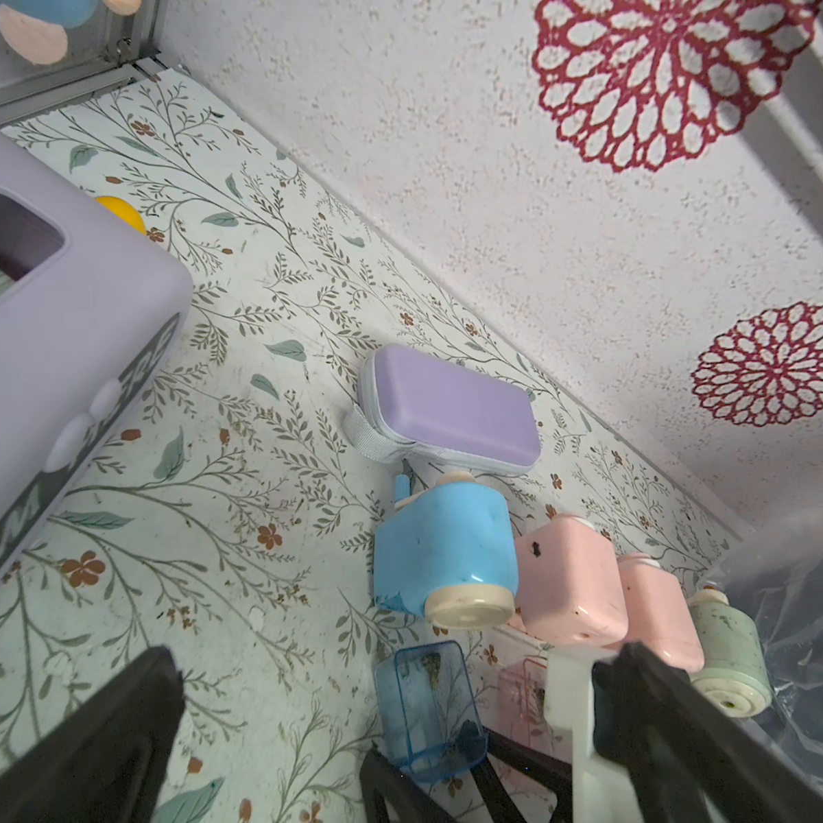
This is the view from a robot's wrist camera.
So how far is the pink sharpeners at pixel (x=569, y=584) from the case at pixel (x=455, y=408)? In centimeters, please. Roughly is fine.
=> 13 centimeters
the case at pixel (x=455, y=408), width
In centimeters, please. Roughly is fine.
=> 8 centimeters
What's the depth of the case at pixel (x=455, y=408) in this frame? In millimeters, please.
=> 337 millimeters
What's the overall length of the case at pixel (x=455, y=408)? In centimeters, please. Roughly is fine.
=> 16 centimeters
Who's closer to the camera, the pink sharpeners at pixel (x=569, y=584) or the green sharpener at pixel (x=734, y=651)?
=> the pink sharpeners
